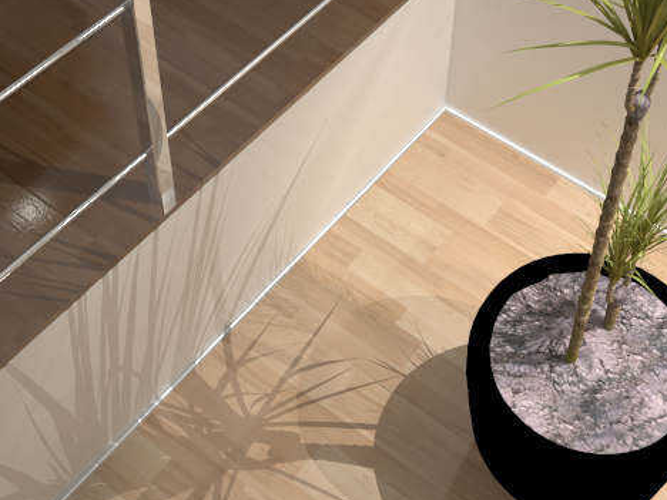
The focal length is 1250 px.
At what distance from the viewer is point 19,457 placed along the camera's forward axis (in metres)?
2.00

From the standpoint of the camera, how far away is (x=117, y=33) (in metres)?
2.17

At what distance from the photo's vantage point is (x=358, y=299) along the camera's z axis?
2.40m

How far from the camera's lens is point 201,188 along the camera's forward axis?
200 centimetres

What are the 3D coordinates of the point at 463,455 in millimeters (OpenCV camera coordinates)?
(225, 343, 2222)

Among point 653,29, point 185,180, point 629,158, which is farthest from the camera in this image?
point 185,180

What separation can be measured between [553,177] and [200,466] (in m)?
0.91

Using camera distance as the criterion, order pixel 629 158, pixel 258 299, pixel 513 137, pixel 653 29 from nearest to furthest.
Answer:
pixel 653 29, pixel 629 158, pixel 258 299, pixel 513 137

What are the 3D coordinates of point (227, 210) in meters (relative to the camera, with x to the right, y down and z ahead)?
(-0.17, -0.07, 2.11)

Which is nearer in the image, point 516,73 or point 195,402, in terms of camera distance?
point 195,402

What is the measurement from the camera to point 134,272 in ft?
6.48

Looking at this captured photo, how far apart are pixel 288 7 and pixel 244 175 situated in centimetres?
33

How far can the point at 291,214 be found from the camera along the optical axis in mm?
2330

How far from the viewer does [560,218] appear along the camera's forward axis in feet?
8.23

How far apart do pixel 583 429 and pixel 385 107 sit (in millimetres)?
801

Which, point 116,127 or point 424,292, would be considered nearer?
point 116,127

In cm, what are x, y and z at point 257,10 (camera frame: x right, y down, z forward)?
(-14, -42, 221)

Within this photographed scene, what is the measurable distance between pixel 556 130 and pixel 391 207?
0.37 metres

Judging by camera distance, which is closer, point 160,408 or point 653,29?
point 653,29

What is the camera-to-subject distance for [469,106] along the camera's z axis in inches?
103

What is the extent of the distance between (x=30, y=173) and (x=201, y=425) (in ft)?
1.80

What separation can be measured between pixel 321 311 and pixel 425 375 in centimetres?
23

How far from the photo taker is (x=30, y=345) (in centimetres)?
185
